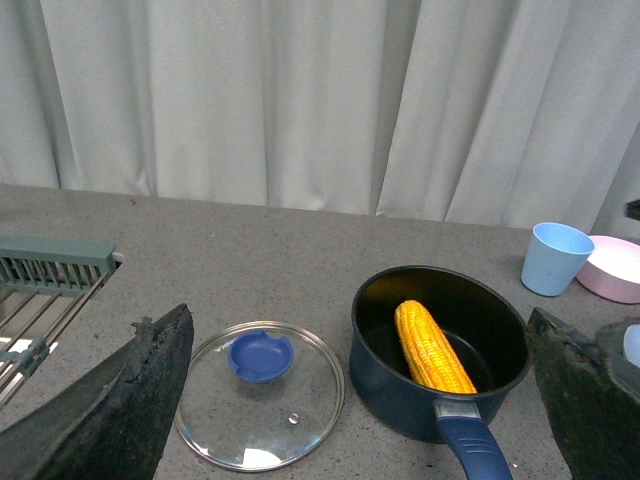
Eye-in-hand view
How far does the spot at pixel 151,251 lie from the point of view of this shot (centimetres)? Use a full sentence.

The camera sees the spot at pixel 151,251 at a depth of 59.6 cm.

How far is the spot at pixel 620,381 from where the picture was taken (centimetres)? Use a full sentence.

In this image, the depth of the spot at pixel 620,381 is roughly 7.2 cm.

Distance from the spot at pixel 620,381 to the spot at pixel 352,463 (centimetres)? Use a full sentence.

The distance of the spot at pixel 352,463 from the spot at pixel 620,381 is about 31.8 cm.

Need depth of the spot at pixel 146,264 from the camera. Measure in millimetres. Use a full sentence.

The estimated depth of the spot at pixel 146,264 from the camera is 568 mm.

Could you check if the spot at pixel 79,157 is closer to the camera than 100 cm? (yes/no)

Yes.

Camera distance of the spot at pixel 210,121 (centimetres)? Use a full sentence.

Along the camera's viewing axis, the spot at pixel 210,121 is 64.6 cm out.

